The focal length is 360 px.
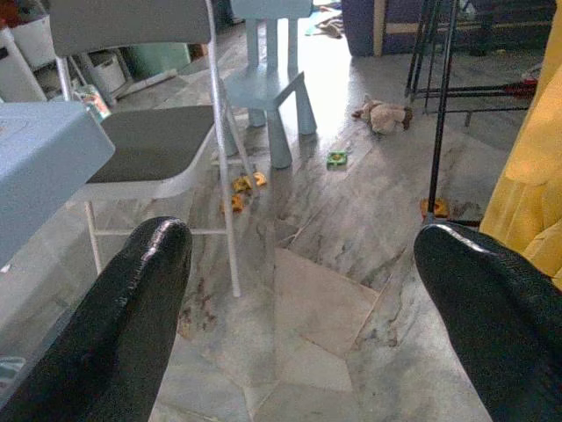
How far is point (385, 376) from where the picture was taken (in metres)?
0.782

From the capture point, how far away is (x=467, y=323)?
80 mm

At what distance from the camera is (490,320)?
0.236 ft

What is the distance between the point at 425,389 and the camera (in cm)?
75.4

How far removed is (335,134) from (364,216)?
490 millimetres

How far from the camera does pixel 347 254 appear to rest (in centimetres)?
102.4

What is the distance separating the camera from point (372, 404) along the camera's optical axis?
0.748m

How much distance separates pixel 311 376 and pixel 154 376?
0.808 m

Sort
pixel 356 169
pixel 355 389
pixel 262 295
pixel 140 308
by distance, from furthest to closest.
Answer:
1. pixel 356 169
2. pixel 262 295
3. pixel 355 389
4. pixel 140 308

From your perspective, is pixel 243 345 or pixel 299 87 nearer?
pixel 243 345

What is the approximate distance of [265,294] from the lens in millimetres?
968

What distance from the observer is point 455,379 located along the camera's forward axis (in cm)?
75.9

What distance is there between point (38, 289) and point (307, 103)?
3.669 ft

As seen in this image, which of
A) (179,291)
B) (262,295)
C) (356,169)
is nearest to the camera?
(179,291)

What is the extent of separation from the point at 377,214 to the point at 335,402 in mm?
568

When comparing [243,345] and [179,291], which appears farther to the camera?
[243,345]

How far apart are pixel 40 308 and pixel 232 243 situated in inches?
23.67

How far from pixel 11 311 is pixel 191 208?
59.0cm

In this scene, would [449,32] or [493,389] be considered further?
[449,32]

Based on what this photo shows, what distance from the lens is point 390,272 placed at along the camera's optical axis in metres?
0.963

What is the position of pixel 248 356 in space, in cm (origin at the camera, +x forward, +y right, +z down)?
(85.4, -8.5, 34.6)

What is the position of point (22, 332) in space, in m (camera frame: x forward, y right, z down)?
(0.965, -0.710, 0.327)

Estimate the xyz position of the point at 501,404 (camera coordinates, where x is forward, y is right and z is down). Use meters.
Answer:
(0.070, 0.043, 0.038)
